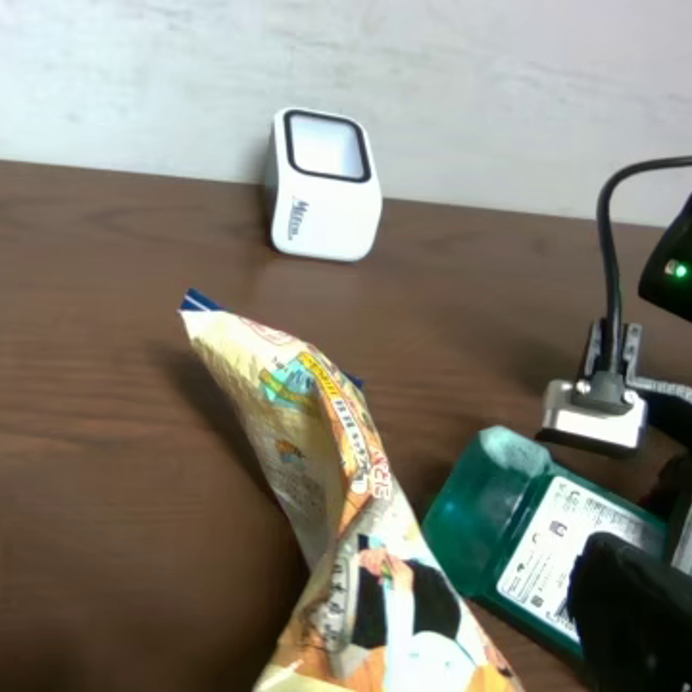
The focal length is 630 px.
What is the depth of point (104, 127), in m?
0.553
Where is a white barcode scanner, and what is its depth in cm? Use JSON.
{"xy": [323, 185], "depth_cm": 49.1}
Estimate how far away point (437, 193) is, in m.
0.681
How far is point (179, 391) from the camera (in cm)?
35.7
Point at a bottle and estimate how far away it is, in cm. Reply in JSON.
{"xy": [519, 510], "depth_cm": 26.7}
